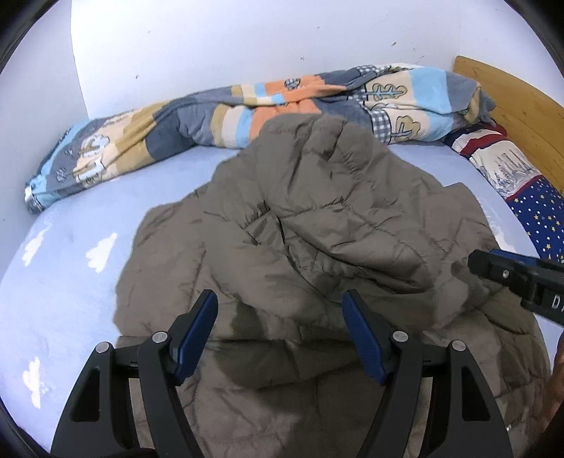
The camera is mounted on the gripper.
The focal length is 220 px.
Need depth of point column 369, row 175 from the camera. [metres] Depth: 0.169 m.
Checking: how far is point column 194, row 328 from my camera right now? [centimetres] Around 7.8 cm.
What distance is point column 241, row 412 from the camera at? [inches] Estimated at 4.7 in.
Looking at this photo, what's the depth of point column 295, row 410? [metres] Somewhere near 0.121 m.
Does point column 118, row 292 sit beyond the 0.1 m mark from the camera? yes
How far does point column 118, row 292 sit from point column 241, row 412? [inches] About 6.6 in.
